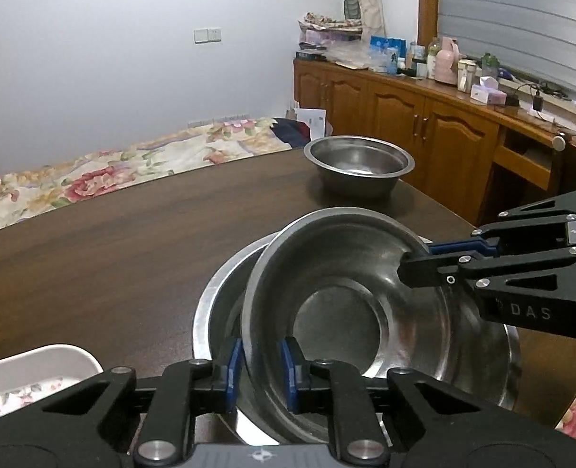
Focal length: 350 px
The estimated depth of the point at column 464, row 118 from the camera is 1.22 m.
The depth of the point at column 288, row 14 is 2.03 m.
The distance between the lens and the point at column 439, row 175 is 1.42 m.
